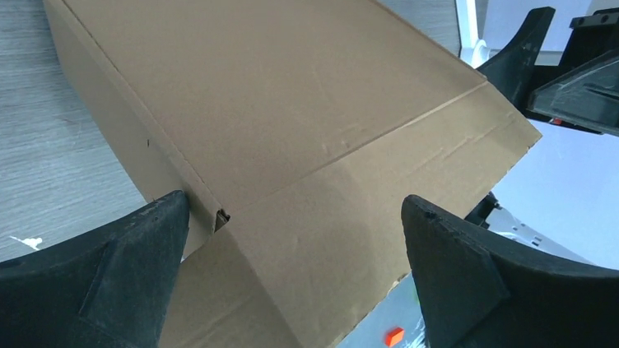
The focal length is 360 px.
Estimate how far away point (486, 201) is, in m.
0.527
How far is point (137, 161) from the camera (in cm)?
17.5
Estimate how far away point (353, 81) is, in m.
0.215
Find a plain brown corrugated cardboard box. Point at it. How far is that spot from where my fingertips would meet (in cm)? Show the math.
Where the fingertips would meet: at (294, 195), depth ≈ 14.9 cm
Plain brown corrugated cardboard box: at (277, 101), depth ≈ 18.2 cm
Forward = object depth − fingertip depth = 18.2 − 14.9 = 3.3 cm
Right of the fingertips ≈ -0.9 cm
Down from the fingertips ≈ -4.4 cm
Distance = √(forward² + right² + down²) = √(3.3² + (-0.9)² + (-4.4)²) = 5.6 cm
